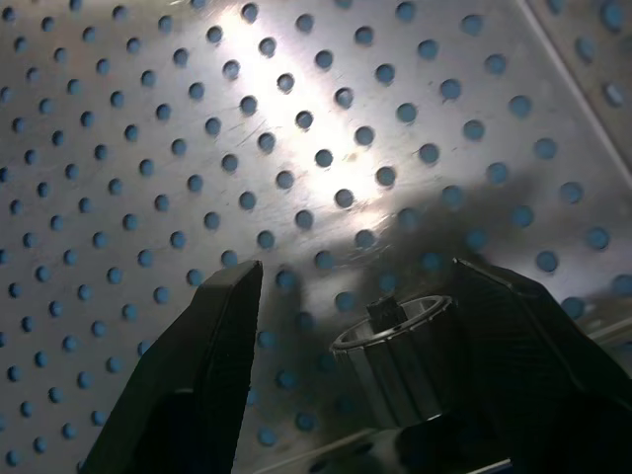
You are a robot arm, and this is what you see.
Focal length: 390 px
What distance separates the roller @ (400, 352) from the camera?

9.3 centimetres.

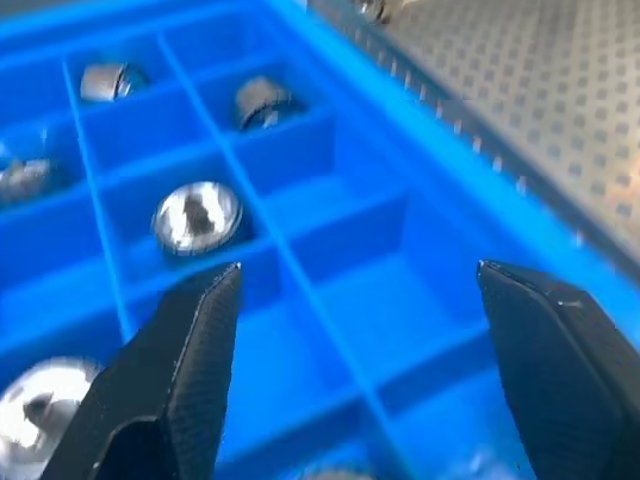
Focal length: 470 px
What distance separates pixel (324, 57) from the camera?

19.7 centimetres.

